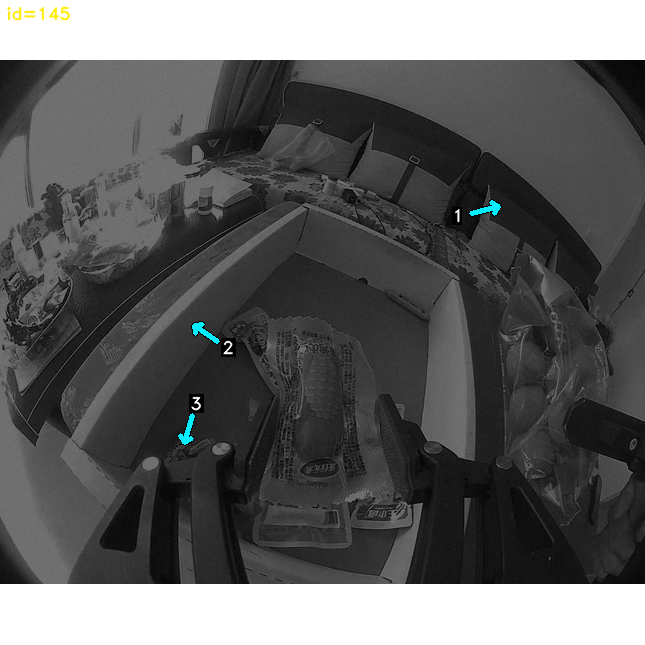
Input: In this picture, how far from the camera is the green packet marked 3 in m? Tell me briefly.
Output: About 0.200 m from the camera.
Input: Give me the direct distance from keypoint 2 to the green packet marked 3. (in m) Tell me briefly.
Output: roughly 0.121 m
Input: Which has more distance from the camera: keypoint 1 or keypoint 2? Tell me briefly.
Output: Looks like keypoint 1.
